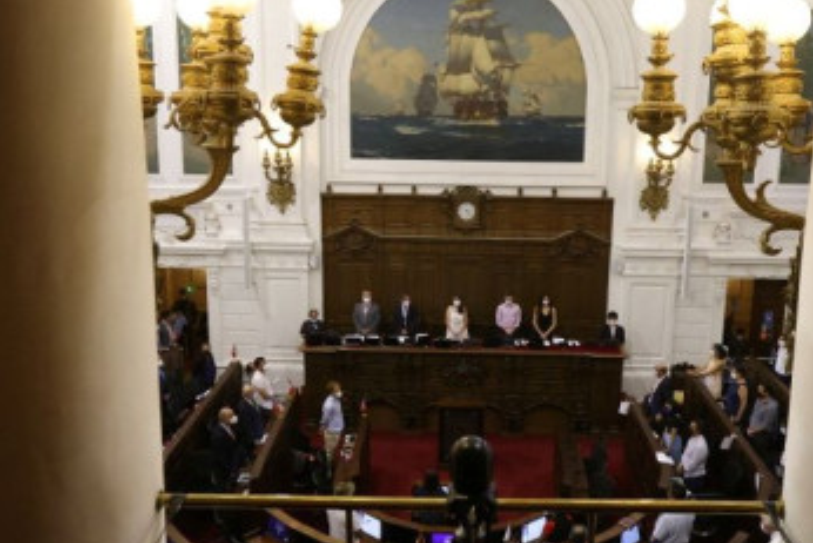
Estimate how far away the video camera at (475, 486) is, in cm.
196.1
